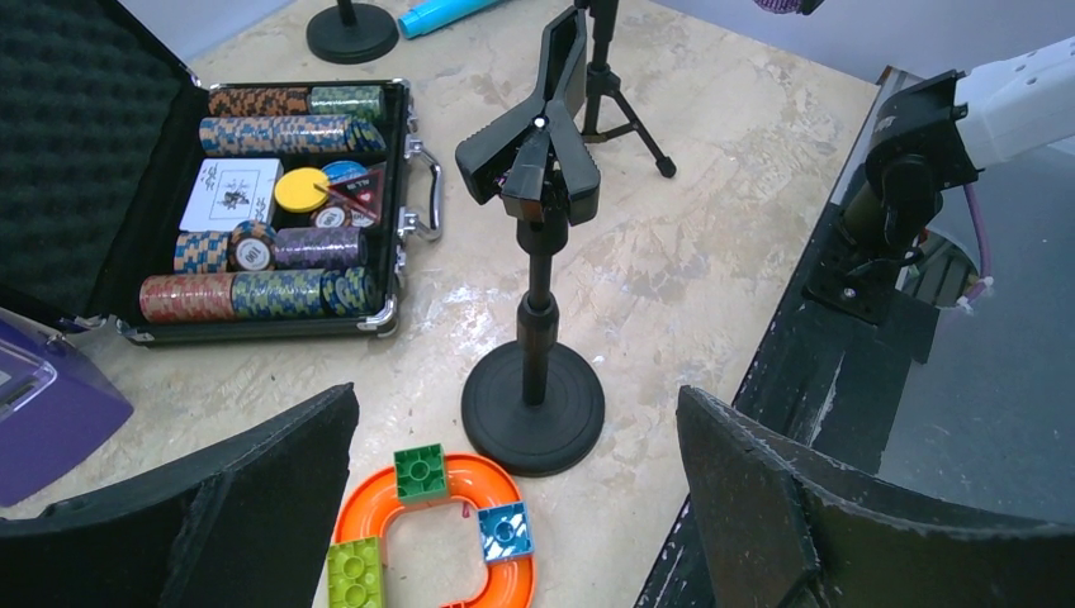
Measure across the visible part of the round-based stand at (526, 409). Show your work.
Real span ≈ 10.7 cm
Edges: (462, 407), (603, 412)
Span in pixels = √((603 - 462)² + (412 - 407)²) = 141 px
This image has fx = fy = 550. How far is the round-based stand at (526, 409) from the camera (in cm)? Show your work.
Distance from the camera = focal length × real span / span in pixels = 550 × 10.7 / 141 = 41.7 cm
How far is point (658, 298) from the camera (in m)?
0.484
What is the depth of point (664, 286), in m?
0.491
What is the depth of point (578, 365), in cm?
43.3
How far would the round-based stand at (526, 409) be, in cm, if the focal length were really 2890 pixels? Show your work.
Distance from the camera = focal length × real span / span in pixels = 2890 × 10.7 / 141 = 219.3 cm
